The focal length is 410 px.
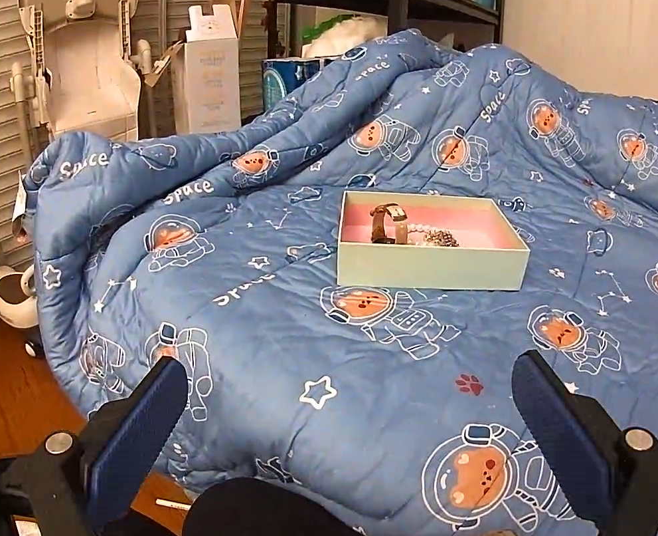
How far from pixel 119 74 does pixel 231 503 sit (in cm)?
150.2

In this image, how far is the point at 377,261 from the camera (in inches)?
15.70

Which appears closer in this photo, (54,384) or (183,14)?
(54,384)

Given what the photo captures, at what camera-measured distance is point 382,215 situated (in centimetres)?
47.6

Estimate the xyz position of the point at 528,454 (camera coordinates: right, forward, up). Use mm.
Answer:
(131, 229, -127)

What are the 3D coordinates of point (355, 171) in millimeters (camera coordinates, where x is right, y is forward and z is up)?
(43, 652, 157)

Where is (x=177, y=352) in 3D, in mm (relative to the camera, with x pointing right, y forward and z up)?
(-135, 341, -76)

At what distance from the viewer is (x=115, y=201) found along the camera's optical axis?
1.477ft

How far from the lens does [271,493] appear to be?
0.914 ft

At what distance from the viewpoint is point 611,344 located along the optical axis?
325 mm

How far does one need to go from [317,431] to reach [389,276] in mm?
188

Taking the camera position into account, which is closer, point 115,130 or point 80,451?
point 80,451

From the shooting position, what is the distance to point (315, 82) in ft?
2.39

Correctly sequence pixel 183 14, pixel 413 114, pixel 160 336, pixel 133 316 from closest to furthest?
pixel 160 336
pixel 133 316
pixel 413 114
pixel 183 14

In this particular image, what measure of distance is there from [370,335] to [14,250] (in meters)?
1.58

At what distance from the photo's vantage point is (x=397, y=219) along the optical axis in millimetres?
442

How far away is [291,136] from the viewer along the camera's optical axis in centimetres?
62.2

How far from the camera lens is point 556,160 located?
638 millimetres

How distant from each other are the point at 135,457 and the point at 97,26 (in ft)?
5.31

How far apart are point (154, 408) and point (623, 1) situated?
171.5 centimetres

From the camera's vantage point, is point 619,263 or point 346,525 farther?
point 619,263

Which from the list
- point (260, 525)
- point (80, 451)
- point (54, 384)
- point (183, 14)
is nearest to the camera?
point (80, 451)

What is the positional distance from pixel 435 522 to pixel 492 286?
26.3 cm
